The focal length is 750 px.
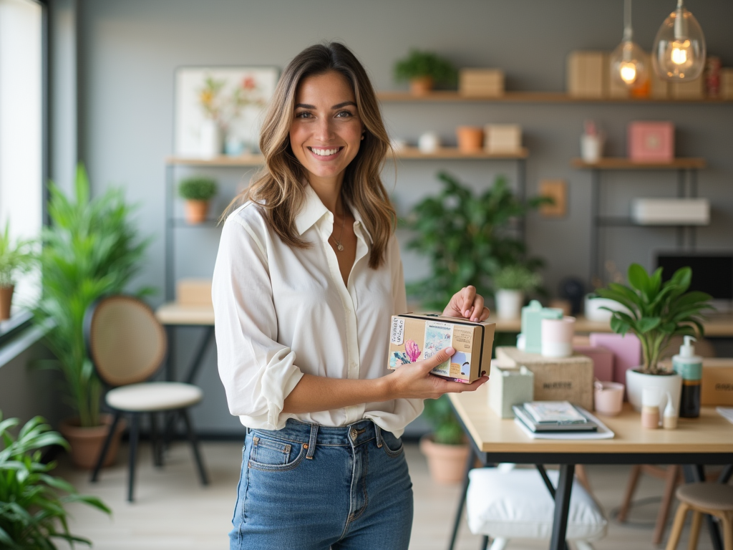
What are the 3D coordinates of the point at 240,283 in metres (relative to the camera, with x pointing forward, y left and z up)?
(1.43, 0.24, -0.02)

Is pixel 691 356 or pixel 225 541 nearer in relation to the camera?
pixel 691 356

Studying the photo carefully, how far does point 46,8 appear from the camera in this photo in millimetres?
4457

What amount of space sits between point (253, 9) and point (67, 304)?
2134 mm

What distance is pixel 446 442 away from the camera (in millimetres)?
4168

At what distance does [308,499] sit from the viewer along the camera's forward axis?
57.1 inches

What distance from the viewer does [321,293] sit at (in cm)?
149

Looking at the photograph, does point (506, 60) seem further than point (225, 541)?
Yes

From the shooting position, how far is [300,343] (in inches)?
57.7

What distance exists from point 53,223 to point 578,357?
351cm

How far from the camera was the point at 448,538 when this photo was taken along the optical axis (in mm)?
3383

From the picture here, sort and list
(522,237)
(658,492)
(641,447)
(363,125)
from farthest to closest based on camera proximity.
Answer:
(522,237) > (658,492) > (641,447) > (363,125)

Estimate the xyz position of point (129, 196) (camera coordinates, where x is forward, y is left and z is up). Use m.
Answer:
(4.80, 1.52, 0.50)

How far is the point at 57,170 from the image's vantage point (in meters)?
4.64

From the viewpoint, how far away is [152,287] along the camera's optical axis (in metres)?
4.85

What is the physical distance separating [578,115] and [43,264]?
3321 millimetres

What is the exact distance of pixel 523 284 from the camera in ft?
13.8

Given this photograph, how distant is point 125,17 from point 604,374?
12.3 feet

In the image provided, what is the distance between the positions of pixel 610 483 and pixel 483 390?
1922mm

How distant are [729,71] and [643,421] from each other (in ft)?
10.8

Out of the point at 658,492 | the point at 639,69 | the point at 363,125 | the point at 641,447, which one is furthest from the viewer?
the point at 658,492

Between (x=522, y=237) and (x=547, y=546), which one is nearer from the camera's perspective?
(x=547, y=546)

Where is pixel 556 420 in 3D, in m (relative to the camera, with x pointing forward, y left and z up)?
(2.06, -0.52, -0.40)
